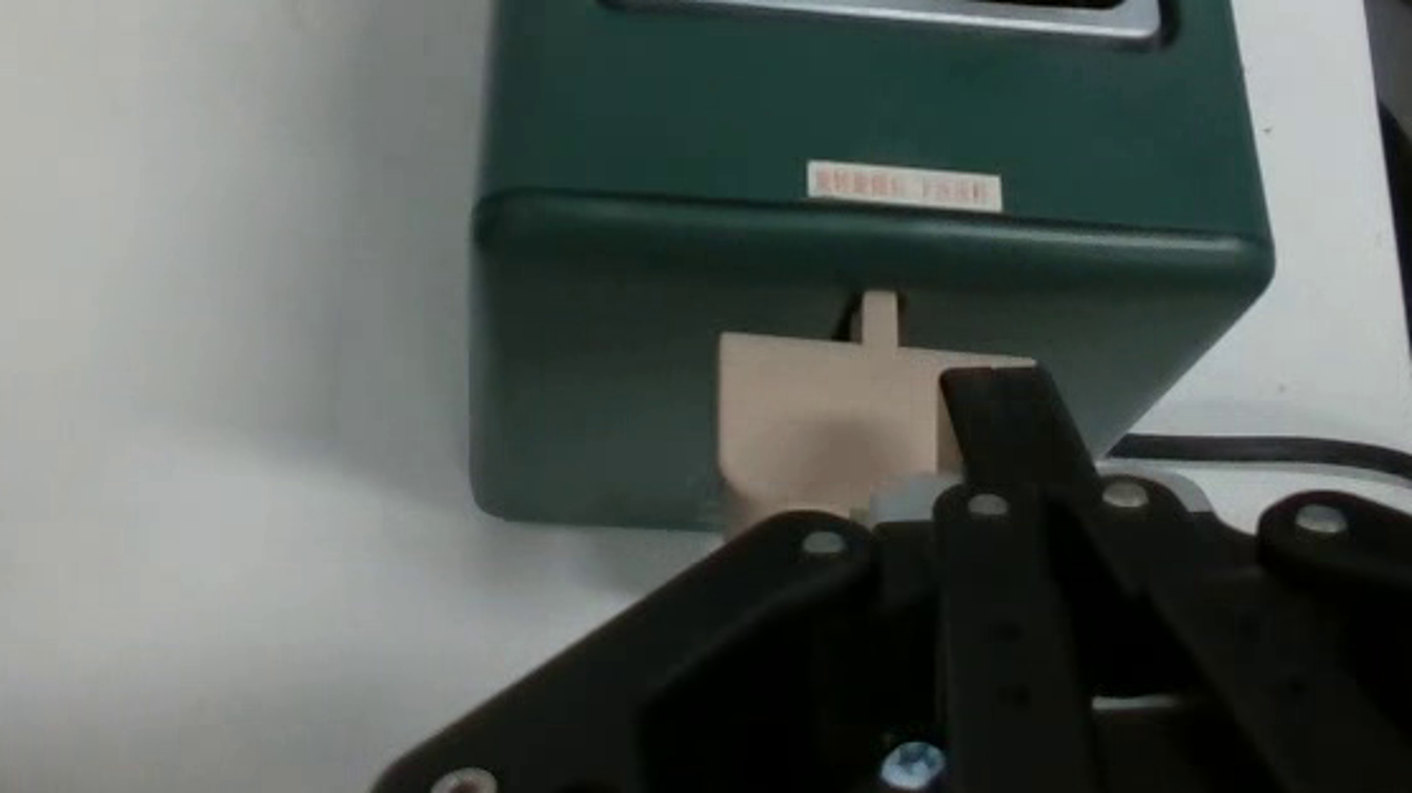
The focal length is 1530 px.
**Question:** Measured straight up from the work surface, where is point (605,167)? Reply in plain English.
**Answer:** Point (605,167) is 16.5 cm above the work surface.

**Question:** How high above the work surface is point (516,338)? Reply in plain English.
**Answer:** Point (516,338) is 12.5 cm above the work surface.

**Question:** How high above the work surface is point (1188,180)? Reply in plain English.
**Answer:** Point (1188,180) is 16.5 cm above the work surface.

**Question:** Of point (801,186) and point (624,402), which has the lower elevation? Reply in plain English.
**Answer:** Of point (801,186) and point (624,402), point (624,402) is lower.

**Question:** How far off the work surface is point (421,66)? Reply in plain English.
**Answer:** Measured up from the work surface, point (421,66) is at 0.0 cm.

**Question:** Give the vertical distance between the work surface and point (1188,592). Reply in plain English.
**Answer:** Point (1188,592) is 24.9 cm above the work surface.

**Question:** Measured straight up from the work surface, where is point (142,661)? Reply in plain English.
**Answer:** Point (142,661) is 0.0 cm above the work surface.

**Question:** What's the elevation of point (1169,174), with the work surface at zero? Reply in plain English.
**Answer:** Measured up from the work surface, point (1169,174) is at 16.5 cm.

